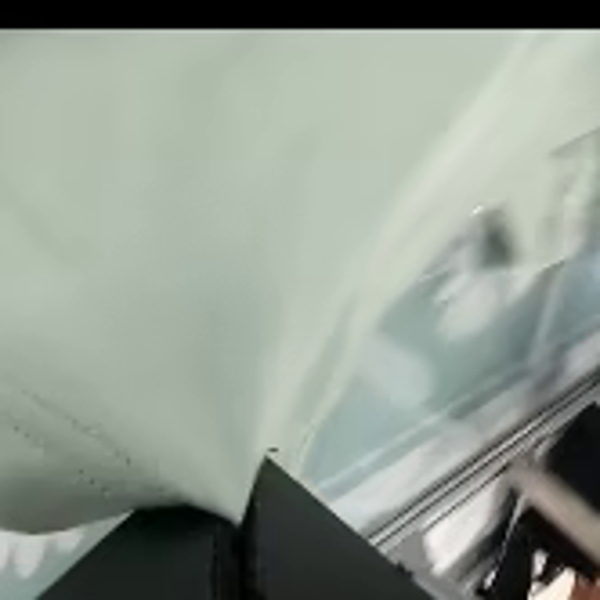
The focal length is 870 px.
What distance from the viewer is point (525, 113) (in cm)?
45.2

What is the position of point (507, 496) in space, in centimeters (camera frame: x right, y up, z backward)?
(17.1, -16.3, -71.9)

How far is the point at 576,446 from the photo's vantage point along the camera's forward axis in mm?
715

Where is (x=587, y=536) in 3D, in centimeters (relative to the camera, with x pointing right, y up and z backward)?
(21.8, -18.0, -66.4)

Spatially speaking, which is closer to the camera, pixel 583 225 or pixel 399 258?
pixel 399 258

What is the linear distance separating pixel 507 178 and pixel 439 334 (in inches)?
3.58

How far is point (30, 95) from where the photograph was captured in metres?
0.248

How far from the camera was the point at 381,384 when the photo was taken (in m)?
0.464

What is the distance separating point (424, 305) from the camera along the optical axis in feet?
1.507

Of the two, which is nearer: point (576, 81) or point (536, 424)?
point (576, 81)

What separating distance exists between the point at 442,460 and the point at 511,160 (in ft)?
0.715

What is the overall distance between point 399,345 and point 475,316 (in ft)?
0.253

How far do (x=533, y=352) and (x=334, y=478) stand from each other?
0.218 meters

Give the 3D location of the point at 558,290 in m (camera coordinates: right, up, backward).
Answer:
(0.175, 0.006, -0.603)

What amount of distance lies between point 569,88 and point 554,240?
106 millimetres

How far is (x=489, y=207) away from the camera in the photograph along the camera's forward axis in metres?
0.464

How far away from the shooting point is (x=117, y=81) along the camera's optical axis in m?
0.266

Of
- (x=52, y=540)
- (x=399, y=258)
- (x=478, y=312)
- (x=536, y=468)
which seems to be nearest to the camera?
(x=52, y=540)

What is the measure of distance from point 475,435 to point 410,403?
125mm

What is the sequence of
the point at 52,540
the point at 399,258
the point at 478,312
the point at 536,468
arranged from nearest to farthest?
the point at 52,540 < the point at 399,258 < the point at 478,312 < the point at 536,468

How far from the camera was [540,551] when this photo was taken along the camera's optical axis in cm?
73.9

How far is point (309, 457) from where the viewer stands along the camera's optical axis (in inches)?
17.28

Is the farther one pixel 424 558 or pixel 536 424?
pixel 536 424
